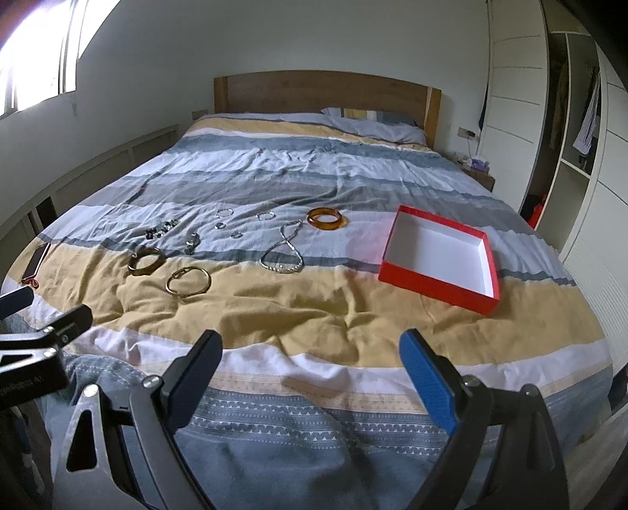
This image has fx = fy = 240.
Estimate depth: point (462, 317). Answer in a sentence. The z-distance from the camera to point (462, 317) is 11.7 in.
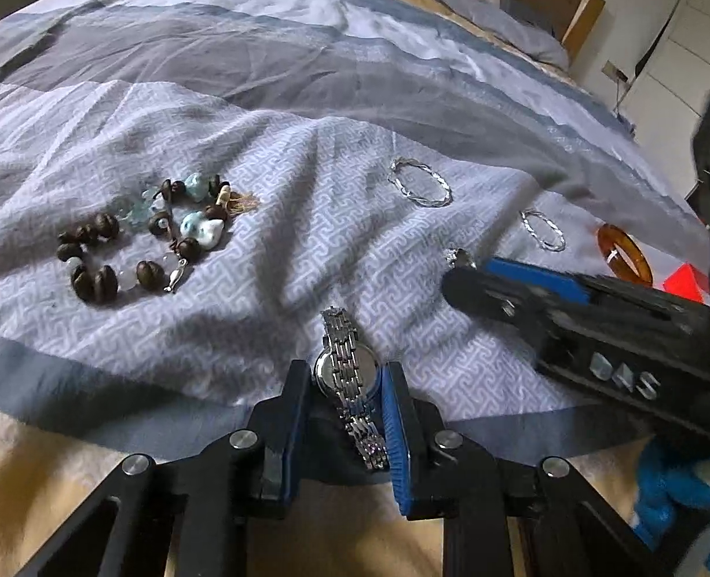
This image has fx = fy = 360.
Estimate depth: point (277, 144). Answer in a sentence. The z-distance from the camera to point (277, 144) is 6.9 in.
